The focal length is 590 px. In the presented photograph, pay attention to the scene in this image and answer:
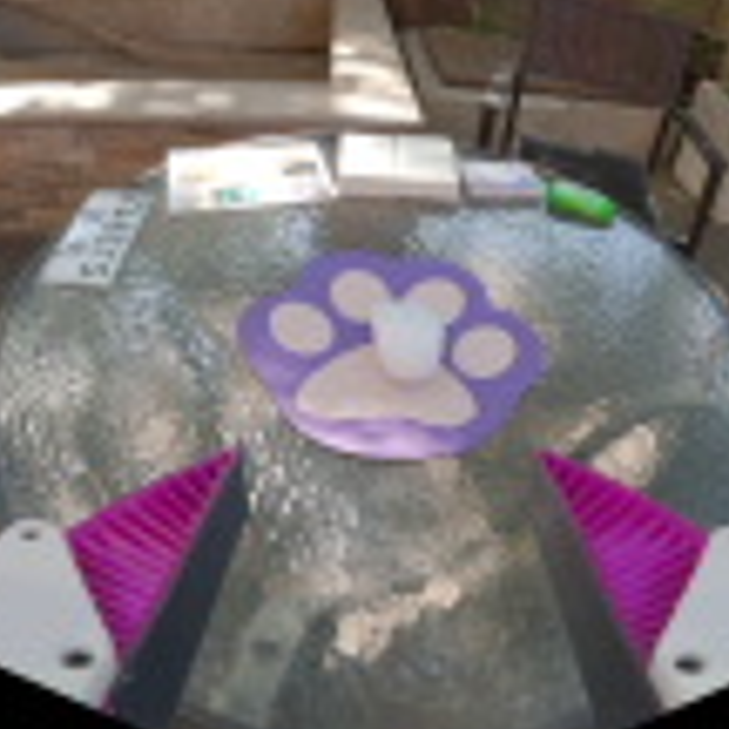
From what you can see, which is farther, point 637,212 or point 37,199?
point 37,199

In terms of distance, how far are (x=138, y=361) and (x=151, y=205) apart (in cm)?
25.0

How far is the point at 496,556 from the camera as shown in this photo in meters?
0.403

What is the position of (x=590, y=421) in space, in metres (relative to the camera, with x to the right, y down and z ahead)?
(0.195, 0.056, 0.491)

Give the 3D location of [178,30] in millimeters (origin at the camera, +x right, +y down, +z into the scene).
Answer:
(-1101, -1860, 2876)

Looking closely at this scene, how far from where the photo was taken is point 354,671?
341mm

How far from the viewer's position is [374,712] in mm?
322

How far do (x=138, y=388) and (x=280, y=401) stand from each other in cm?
12.4

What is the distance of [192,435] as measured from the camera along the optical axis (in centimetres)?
45.6

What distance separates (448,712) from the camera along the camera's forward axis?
322 mm

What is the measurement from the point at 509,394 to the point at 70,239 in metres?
0.497

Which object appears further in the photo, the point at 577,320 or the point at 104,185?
the point at 104,185

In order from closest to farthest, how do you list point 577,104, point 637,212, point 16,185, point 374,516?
point 374,516 < point 637,212 < point 16,185 < point 577,104

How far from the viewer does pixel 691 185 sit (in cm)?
233.7

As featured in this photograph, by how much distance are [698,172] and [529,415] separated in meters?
2.410

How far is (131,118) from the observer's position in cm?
143.8

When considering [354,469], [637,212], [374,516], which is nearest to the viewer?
[374,516]

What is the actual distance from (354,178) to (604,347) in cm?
35.9

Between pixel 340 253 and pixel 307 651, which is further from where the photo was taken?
pixel 340 253

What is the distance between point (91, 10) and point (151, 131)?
211.0cm

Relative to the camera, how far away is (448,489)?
17.39 inches

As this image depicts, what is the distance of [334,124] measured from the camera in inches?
58.08

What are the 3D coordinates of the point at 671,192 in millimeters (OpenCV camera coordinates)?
(1405, -729, 2350)
